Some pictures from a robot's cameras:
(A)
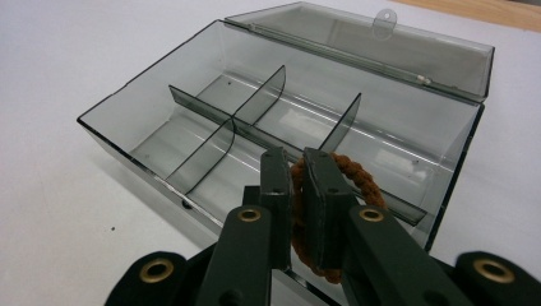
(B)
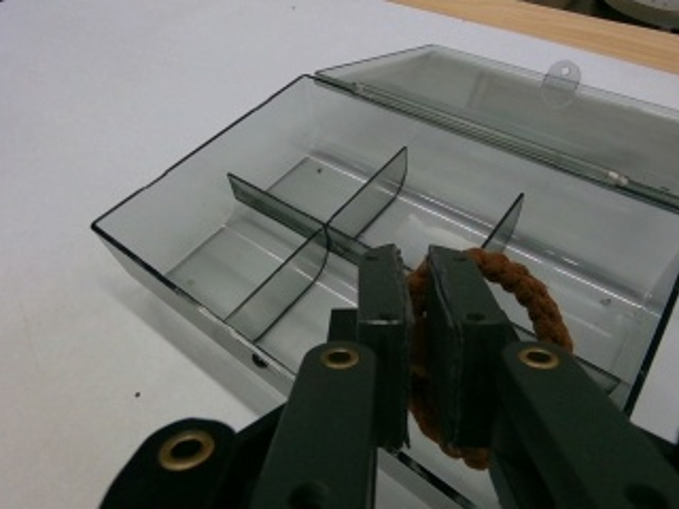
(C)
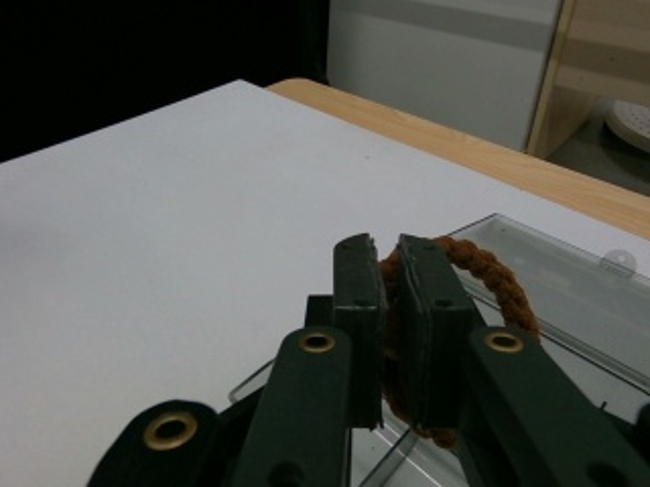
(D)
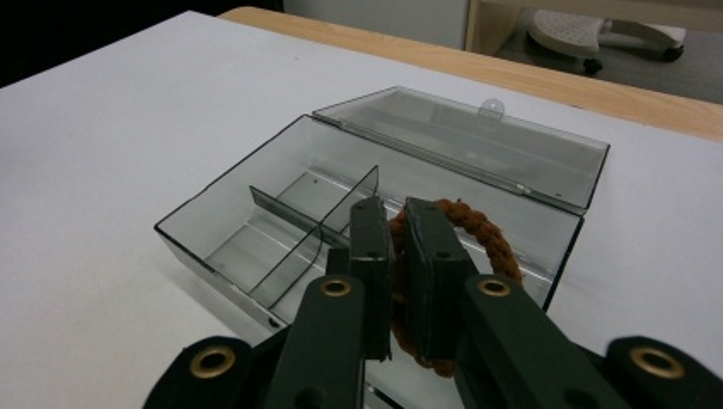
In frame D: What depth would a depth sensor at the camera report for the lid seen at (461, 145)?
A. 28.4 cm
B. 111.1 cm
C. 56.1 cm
A
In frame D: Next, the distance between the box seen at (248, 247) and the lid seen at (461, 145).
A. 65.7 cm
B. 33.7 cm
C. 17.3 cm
C
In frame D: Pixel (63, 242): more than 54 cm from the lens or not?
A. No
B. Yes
A
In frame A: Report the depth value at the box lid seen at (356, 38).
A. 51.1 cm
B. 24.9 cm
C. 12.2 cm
B
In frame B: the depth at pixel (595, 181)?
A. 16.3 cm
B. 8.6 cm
A
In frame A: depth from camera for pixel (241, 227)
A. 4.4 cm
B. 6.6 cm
B
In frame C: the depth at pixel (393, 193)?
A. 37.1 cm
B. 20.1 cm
A
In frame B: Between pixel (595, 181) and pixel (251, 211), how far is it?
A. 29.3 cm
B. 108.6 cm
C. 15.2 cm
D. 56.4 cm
C
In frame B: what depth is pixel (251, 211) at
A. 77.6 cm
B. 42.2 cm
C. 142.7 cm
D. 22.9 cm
D
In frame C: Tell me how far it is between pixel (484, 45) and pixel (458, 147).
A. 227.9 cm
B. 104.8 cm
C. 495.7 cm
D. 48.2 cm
B
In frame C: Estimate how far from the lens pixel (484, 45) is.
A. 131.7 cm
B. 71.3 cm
A
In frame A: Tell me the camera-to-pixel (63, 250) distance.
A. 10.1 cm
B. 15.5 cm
B
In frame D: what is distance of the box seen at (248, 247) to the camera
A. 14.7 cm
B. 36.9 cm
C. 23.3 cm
C
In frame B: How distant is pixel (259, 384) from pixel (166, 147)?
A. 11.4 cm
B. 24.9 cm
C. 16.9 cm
C
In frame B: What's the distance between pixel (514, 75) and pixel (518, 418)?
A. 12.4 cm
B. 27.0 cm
B
